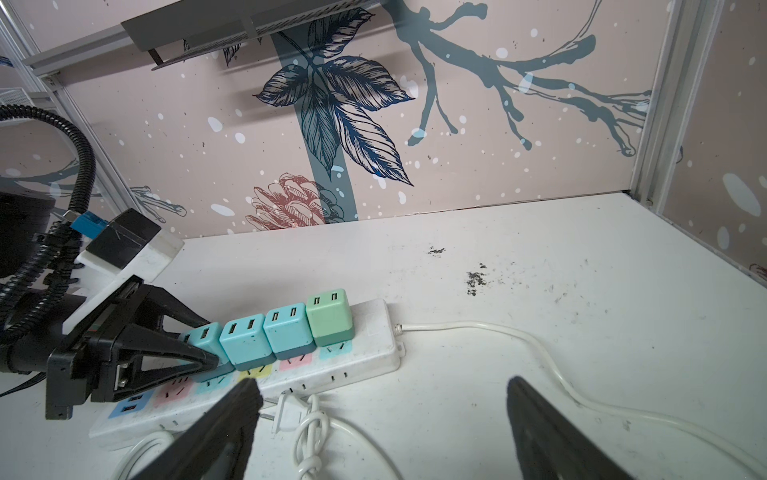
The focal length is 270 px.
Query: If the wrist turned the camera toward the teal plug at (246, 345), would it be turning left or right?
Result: Left.
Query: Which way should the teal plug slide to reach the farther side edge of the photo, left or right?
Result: Right.
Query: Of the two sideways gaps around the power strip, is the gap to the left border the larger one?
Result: No.
